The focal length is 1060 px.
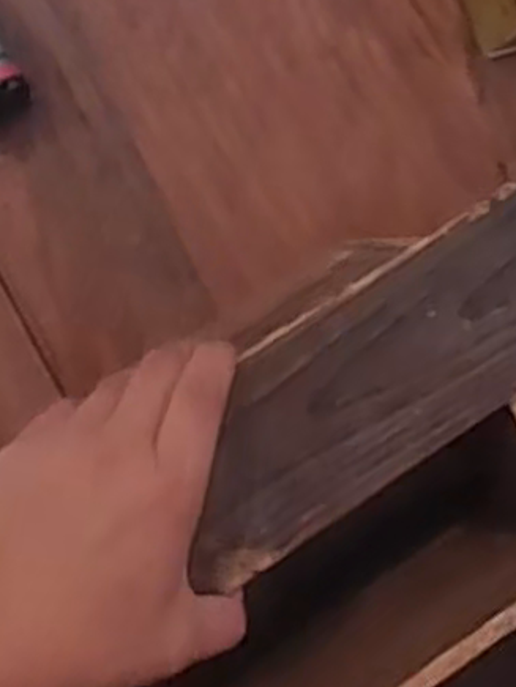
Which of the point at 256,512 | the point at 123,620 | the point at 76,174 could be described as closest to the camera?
the point at 123,620

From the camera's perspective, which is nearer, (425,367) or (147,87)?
(425,367)

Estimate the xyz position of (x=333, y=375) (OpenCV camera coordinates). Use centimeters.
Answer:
(3.3, 1.3, 47.1)

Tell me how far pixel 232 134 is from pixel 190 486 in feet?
0.922

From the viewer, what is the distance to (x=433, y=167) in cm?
65.7

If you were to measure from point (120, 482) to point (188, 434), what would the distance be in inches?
1.29

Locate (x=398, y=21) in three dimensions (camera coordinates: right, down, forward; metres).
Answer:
(0.090, -0.205, 0.654)

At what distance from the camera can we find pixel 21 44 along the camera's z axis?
62.7 cm

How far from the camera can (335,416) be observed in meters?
0.473

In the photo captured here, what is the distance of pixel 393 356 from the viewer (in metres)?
0.474

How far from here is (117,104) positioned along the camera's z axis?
0.633 m

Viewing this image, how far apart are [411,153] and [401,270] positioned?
0.677ft

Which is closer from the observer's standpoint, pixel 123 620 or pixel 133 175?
pixel 123 620

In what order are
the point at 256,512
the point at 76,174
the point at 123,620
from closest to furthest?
the point at 123,620 → the point at 256,512 → the point at 76,174

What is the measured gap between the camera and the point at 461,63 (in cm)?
65.7

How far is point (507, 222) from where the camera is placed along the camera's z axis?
47.8 cm

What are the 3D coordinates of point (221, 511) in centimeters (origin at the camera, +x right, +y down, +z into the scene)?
(-1.5, 7.1, 46.9)

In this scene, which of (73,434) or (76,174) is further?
(76,174)

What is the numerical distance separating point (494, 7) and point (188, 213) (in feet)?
0.758

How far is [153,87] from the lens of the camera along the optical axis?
635mm

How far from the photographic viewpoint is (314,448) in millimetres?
473

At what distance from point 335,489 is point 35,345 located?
23.7cm

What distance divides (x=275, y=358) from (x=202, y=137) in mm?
221
